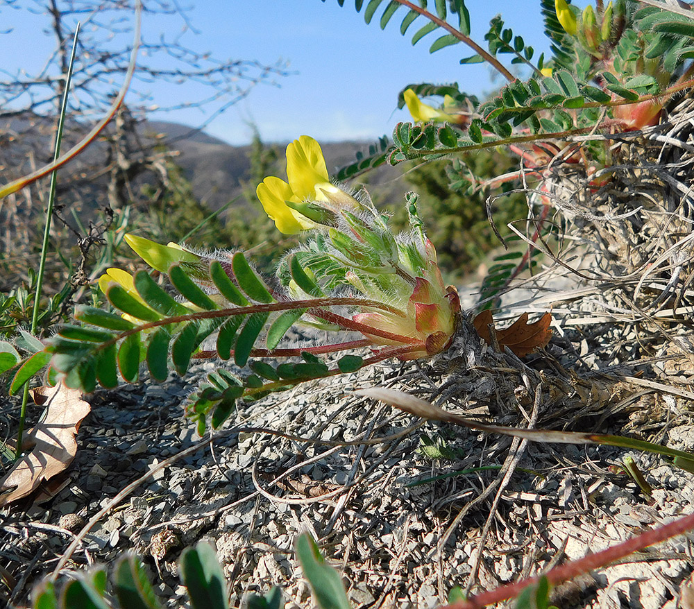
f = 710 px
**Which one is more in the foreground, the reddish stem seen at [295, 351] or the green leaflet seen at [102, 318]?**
The closer one is the green leaflet.

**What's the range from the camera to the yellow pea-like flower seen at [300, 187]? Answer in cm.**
It's roughly 17.1cm from the lens.

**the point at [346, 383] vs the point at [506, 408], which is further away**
Probably the point at [346, 383].

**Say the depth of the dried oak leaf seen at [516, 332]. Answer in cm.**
Approximately 16.8cm.

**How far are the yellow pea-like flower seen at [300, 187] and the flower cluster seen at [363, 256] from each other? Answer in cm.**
roughly 3.0cm

